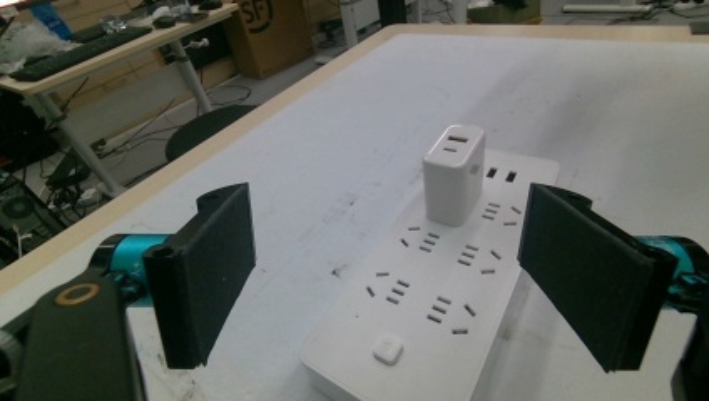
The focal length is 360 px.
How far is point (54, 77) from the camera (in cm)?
103.9
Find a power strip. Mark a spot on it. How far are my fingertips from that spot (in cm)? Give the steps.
Where the fingertips would meet: at (385, 224), depth ≈ 11.4 cm
Power strip: at (400, 345), depth ≈ 18.1 cm
Ahead = object depth − fingertip depth = 18.1 − 11.4 = 6.7 cm
Right of the fingertips ≈ 1.3 cm
Down from the fingertips ≈ 6.5 cm
Distance = √(ahead² + right² + down²) = √(6.7² + 1.3² + 6.5²) = 9.4 cm
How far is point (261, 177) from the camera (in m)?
0.377
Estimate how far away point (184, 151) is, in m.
0.971
